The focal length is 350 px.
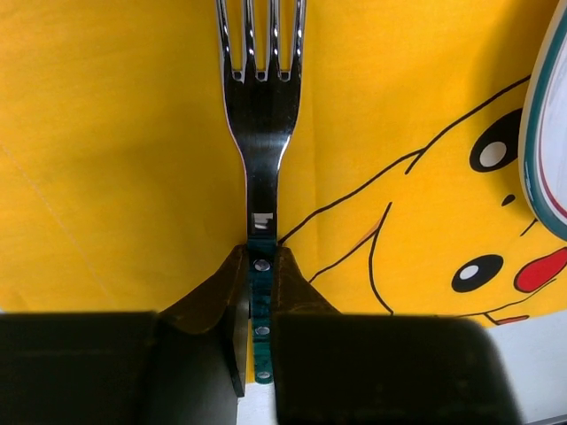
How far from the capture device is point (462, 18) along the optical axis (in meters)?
0.10

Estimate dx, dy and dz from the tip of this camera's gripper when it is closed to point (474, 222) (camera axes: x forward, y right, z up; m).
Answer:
(0.014, 0.099, 0.014)

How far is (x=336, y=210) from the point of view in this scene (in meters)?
0.14

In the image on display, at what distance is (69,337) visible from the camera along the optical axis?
1.61 inches

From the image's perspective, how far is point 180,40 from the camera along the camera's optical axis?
9.4 cm

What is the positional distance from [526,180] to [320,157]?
2.98 inches

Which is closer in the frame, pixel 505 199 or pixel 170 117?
pixel 170 117

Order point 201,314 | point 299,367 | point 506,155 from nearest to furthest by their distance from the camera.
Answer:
point 299,367 → point 201,314 → point 506,155

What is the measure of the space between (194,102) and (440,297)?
0.17 metres

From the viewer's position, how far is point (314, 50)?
10.2cm

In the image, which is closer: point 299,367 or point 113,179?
point 299,367

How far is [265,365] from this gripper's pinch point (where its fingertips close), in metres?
0.08

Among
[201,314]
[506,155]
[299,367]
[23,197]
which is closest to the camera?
[299,367]

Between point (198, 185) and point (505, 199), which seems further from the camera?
point (505, 199)

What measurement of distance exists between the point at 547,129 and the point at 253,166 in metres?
0.10

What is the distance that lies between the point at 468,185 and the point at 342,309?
0.10 m

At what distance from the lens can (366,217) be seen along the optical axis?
0.15m

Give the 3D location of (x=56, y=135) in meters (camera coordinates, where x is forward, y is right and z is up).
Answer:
(0.105, -0.067, 0.025)

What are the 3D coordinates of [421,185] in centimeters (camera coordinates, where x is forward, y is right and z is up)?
(14.3, 5.9, 1.3)

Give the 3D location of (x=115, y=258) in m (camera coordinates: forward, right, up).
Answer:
(0.139, -0.065, -0.017)

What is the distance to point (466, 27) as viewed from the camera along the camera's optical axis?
106mm

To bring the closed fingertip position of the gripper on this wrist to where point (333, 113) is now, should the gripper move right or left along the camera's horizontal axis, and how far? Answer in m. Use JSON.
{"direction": "right", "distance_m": 0.024}

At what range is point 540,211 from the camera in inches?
5.34

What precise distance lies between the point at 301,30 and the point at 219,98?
1.21 inches

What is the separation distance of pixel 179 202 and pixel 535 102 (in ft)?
0.40

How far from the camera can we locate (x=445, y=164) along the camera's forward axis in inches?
5.43

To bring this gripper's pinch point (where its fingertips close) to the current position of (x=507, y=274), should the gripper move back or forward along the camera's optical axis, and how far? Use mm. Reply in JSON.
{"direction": "forward", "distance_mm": 47}
